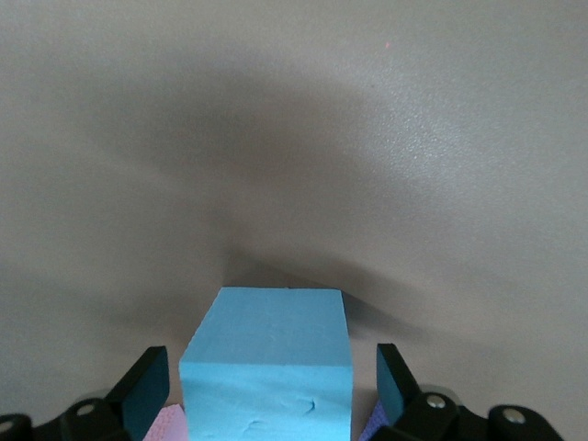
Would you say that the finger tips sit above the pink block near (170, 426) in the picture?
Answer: Yes.
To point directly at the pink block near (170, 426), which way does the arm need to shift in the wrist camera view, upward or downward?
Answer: In my own camera frame, to point at the pink block near (170, 426) I have to go down.
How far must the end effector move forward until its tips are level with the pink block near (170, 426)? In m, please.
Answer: The fingertips would draw even with the pink block near (170, 426) after a forward move of 0.019 metres.
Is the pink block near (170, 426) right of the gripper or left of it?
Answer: Measured against the claw, the pink block near (170, 426) lies left.
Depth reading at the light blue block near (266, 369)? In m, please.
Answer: The camera is separated from the light blue block near (266, 369) by 0.122 metres.
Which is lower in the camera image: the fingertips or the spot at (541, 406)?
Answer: The spot at (541, 406) is lower in the camera image.
